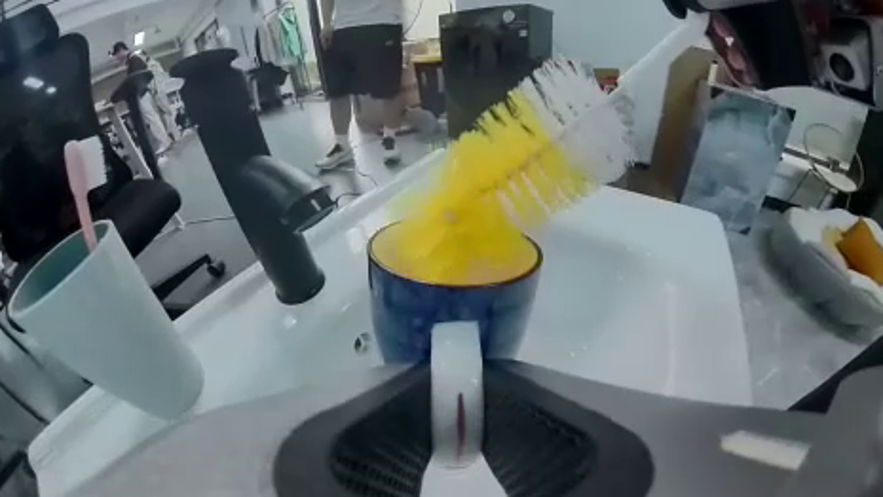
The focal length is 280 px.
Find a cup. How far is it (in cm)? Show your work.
Pixel: (409, 306)
Edge pixels: (371, 289), (530, 307)
Apparent size = sqrt((530 - 371)^2 + (307 - 289)^2) = 160 px
True size: about 6.5 cm
Distance = focal length * true size / apparent size = 280 * 6.5 / 160 = 11.4 cm
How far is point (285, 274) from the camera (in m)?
0.209
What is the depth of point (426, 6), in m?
2.457
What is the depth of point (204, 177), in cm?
192.2
